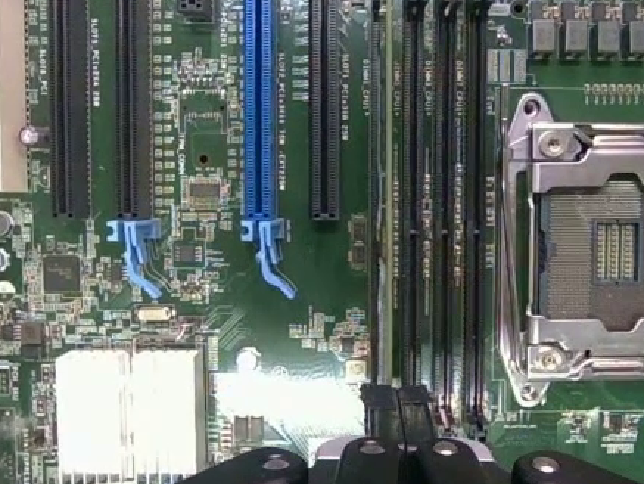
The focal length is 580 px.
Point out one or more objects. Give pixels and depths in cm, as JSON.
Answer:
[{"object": "CPU socket", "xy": [621, 253], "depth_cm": 18.4}, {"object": "ram", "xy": [382, 161], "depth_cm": 18.9}]

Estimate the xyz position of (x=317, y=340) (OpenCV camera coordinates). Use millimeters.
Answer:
(-1, 33, 195)

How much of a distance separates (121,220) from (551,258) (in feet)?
0.452

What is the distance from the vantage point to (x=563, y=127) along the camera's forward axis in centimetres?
18.1

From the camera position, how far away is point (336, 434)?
197 mm

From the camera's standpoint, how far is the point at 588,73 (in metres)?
0.183

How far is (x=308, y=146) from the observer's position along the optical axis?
0.191m

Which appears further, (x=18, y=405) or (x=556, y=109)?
(x=18, y=405)

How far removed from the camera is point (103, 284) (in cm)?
20.0

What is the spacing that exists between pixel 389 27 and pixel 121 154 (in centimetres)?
9.5

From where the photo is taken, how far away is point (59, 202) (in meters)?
0.191

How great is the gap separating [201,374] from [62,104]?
0.323ft

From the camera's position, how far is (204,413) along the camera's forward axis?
198 mm

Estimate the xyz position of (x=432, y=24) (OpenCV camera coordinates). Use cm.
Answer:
(3.6, -7.1, 18.4)

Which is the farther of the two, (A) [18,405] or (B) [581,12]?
(A) [18,405]

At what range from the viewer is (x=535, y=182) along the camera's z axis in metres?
0.180

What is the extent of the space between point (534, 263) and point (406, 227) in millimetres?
43
